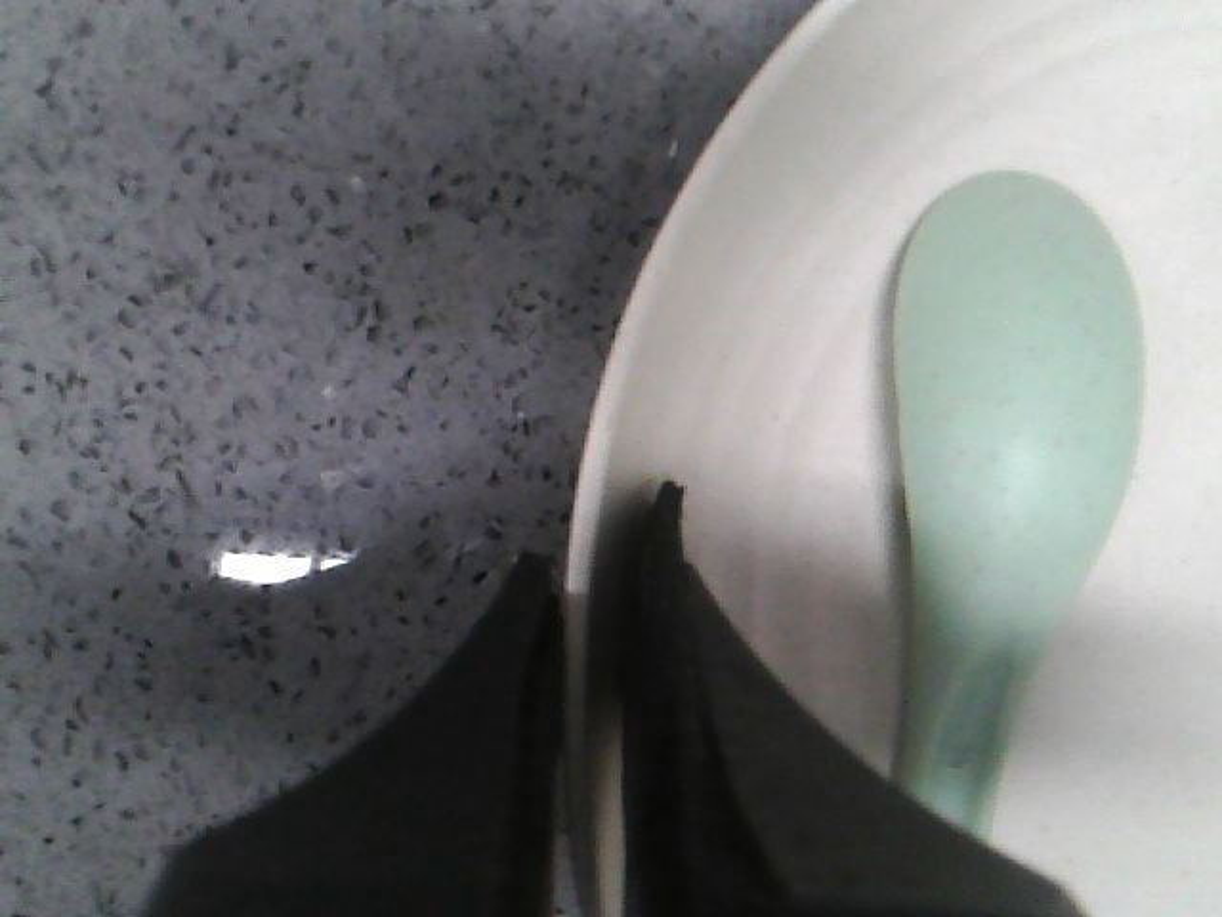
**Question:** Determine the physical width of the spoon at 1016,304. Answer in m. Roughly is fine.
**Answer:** approximately 0.03 meters

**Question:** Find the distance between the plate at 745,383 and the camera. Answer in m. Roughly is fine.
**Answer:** approximately 0.14 meters

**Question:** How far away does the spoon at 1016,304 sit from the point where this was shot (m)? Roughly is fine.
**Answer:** approximately 0.15 meters

